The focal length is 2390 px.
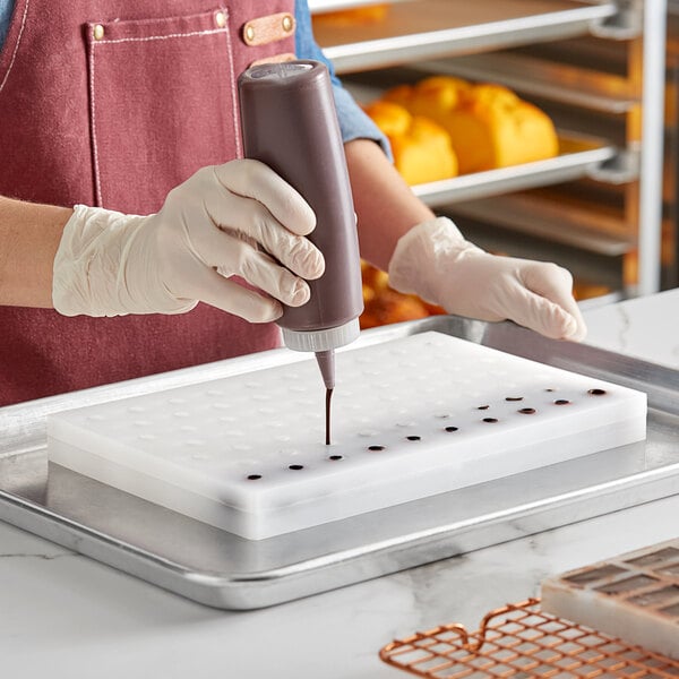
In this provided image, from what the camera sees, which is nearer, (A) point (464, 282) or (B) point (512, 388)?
(B) point (512, 388)

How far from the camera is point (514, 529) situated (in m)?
2.07

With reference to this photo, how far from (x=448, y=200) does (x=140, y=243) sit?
11.3 feet

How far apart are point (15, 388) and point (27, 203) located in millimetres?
492

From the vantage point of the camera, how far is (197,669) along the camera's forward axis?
1740mm

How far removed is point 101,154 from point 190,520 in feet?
3.39

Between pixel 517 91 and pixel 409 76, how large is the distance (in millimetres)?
326

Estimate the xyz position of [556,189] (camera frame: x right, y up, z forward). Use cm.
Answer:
(61, 43, 678)

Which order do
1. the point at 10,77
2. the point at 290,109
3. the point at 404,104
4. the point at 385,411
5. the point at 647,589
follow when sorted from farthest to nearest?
1. the point at 404,104
2. the point at 10,77
3. the point at 385,411
4. the point at 290,109
5. the point at 647,589

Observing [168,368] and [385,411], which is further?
[168,368]

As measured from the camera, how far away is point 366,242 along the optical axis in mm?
3516

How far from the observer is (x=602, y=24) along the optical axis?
602 centimetres

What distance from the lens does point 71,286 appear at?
2612 millimetres

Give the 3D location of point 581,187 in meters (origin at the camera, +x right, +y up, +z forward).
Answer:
(0.67, 0.42, 6.65)

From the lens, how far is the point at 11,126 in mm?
2999

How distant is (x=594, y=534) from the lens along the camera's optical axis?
6.87 feet

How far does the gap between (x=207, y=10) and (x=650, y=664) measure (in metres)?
1.71

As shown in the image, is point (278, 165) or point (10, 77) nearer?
point (278, 165)

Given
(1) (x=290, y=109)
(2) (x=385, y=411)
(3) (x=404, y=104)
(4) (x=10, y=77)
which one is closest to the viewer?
(1) (x=290, y=109)

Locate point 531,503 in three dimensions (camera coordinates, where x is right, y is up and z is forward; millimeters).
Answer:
(170, -145, 2116)

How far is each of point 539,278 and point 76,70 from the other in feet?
2.13

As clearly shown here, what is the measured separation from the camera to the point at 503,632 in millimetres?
1758

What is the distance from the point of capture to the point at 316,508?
213 centimetres
